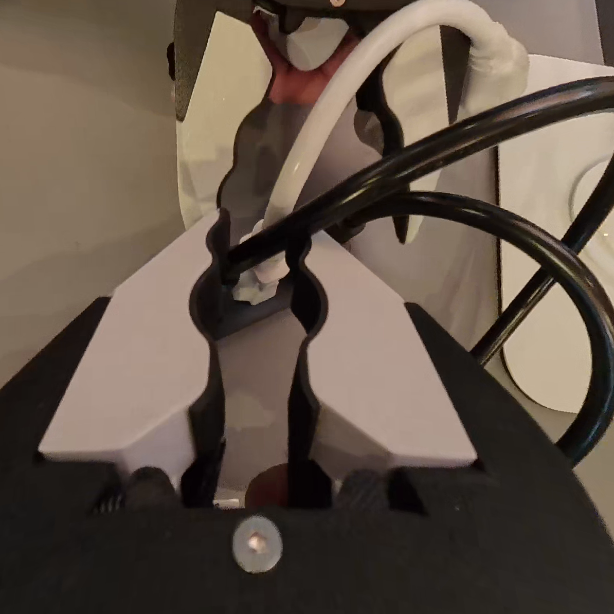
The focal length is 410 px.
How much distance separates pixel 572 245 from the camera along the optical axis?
16.1 cm

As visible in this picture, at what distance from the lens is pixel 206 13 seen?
0.131 metres

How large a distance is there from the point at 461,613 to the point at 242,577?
24 mm

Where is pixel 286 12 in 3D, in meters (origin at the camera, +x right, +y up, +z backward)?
(-0.008, 0.108, -0.139)

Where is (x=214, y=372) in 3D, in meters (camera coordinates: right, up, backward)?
(-0.018, -0.012, -0.077)

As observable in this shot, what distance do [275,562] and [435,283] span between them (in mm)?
216

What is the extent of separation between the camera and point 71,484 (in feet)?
0.192

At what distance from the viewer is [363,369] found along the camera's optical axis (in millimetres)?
82

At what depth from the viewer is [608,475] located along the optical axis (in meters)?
0.252

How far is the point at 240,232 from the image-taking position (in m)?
0.233

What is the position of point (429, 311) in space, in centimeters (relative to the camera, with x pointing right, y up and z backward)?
(6.6, 0.0, -24.7)

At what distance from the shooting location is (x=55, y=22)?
0.227m

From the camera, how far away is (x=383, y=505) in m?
0.062

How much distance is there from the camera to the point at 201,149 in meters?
0.152
